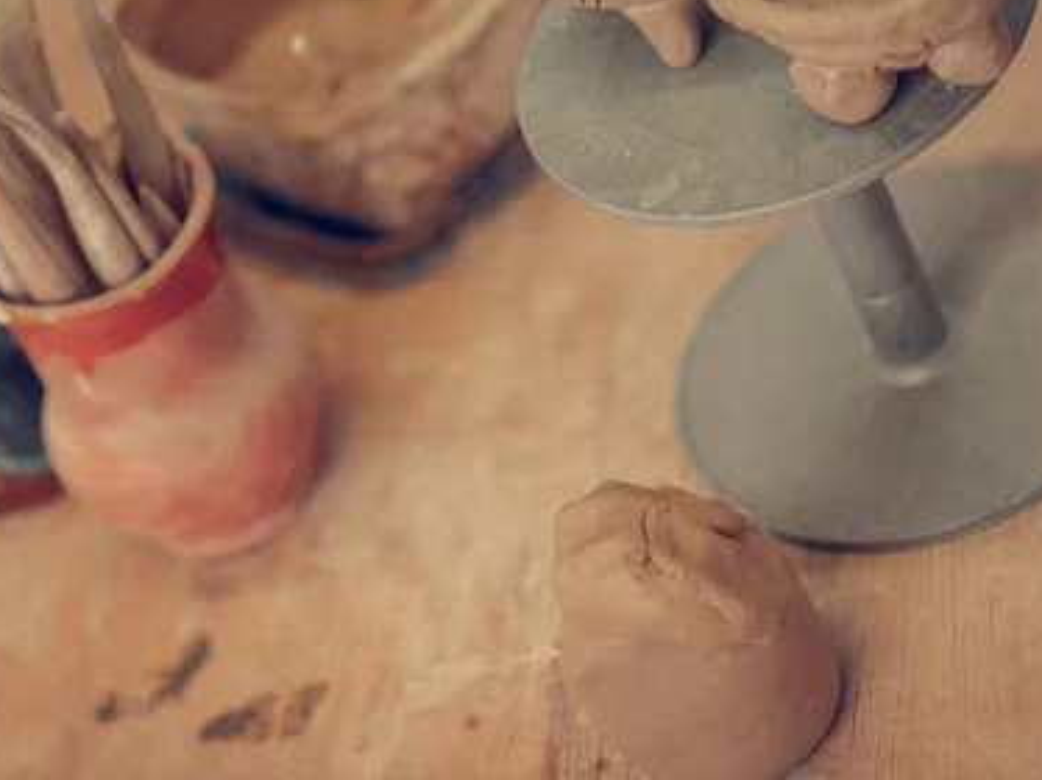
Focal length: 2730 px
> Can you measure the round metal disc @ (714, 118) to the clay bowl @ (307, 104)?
The clay bowl @ (307, 104) lies at a distance from the round metal disc @ (714, 118) of about 22.8 cm.
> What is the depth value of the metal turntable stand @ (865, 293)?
The distance from the camera to the metal turntable stand @ (865, 293) comes out to 94.4 cm.
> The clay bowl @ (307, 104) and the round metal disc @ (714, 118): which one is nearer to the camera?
In the depth comparison of the clay bowl @ (307, 104) and the round metal disc @ (714, 118), the closer one is the round metal disc.
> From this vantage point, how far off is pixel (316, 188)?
Pixel (316, 188) has a depth from the camera of 106.8 cm.
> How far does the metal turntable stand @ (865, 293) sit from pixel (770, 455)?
In the real scene, pixel (770, 455) and the metal turntable stand @ (865, 293) are separated by 6.8 cm, point to point.
